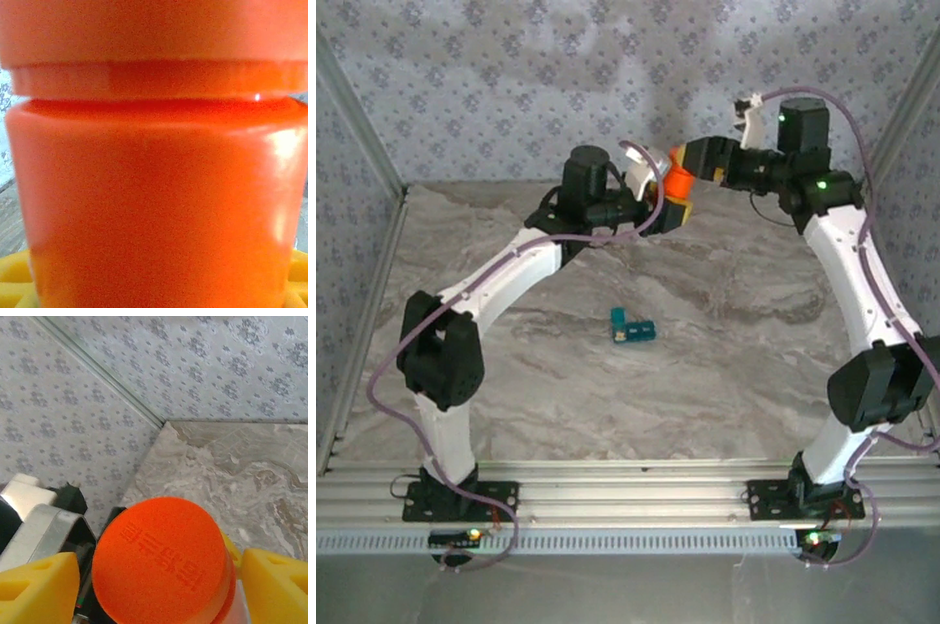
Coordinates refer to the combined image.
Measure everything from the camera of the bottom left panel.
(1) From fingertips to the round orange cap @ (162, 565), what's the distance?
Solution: 6 millimeters
